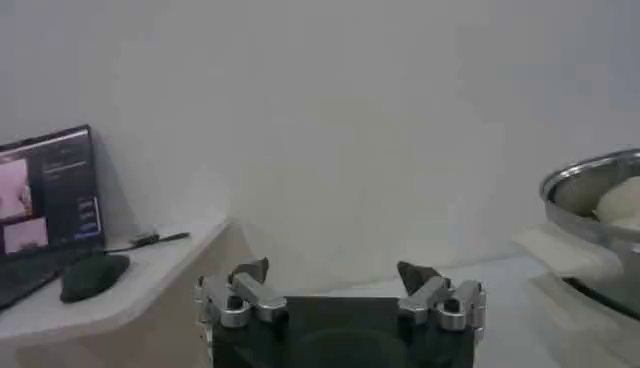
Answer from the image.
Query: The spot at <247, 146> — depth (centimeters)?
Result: Approximately 66.7 cm
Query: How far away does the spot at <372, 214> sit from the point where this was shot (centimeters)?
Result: Approximately 67.4 cm
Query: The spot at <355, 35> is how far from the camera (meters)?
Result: Approximately 0.599 m
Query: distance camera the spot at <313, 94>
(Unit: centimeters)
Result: Approximately 63.1 cm
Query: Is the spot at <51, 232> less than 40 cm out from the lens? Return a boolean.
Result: False
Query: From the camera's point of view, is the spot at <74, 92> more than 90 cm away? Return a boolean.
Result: False
